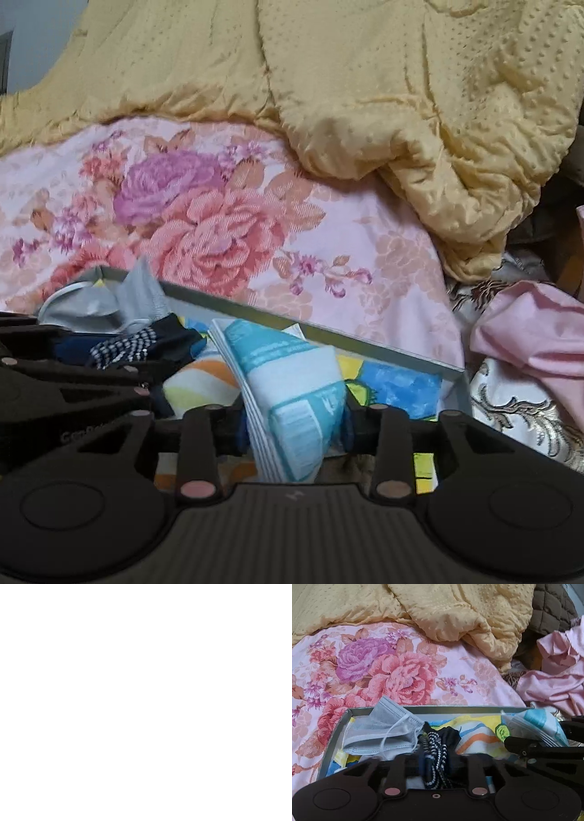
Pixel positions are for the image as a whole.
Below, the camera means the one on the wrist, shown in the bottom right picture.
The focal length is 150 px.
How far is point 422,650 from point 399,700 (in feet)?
0.48

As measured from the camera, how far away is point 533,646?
43.9cm

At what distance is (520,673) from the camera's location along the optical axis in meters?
0.43

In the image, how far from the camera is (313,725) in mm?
176

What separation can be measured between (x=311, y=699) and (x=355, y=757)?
0.15 metres

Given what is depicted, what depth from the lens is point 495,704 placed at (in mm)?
315

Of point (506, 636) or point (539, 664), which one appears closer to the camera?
point (506, 636)

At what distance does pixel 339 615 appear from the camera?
288 millimetres

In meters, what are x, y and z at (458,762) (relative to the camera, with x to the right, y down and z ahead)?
(0.014, 0.040, 0.093)

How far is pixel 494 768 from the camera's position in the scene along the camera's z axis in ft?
0.25

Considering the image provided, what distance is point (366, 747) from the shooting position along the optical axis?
132mm

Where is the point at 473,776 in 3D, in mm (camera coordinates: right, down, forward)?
(19, 38, 69)

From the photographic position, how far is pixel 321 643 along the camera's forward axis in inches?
10.08

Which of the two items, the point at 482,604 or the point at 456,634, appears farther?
the point at 482,604

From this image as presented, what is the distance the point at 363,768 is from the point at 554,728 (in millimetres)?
151

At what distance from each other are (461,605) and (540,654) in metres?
0.32

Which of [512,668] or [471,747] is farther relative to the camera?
[512,668]

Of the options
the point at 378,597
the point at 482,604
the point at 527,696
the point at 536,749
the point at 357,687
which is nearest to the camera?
the point at 536,749

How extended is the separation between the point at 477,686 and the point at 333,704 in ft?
1.02

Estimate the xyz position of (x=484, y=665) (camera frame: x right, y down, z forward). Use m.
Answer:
(0.121, -0.098, 0.368)

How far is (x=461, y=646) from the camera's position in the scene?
0.39 metres

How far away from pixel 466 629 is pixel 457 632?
0.02 meters

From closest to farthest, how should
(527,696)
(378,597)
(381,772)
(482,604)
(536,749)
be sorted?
(381,772) < (536,749) < (527,696) < (378,597) < (482,604)
